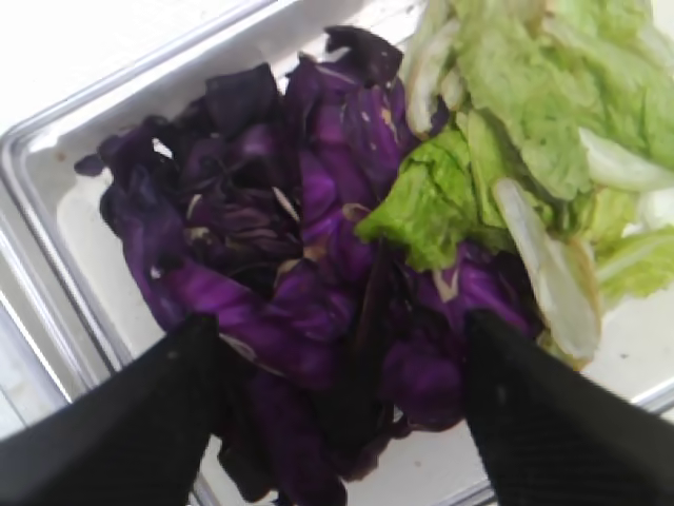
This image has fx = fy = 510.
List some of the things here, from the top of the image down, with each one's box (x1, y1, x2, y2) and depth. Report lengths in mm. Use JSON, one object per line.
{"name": "metal tray", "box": [0, 0, 674, 506], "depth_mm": 172}
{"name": "green lettuce leaf", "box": [455, 0, 592, 200], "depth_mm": 143}
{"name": "green lettuce leaf", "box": [398, 0, 454, 86], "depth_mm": 150}
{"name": "green lettuce leaf", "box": [405, 18, 460, 138], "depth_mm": 148}
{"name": "green lettuce leaf", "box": [542, 19, 674, 170], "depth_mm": 150}
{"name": "green lettuce leaf", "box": [439, 67, 468, 112], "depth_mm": 151}
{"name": "green lettuce leaf", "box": [463, 110, 557, 229], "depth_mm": 150}
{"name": "green lettuce leaf", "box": [356, 128, 512, 271], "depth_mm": 143}
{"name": "green lettuce leaf", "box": [580, 128, 674, 192], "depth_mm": 157}
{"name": "green lettuce leaf", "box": [495, 179, 601, 364], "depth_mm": 145}
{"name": "green lettuce leaf", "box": [579, 188, 639, 245], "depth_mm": 163}
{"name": "green lettuce leaf", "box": [597, 227, 674, 309], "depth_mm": 160}

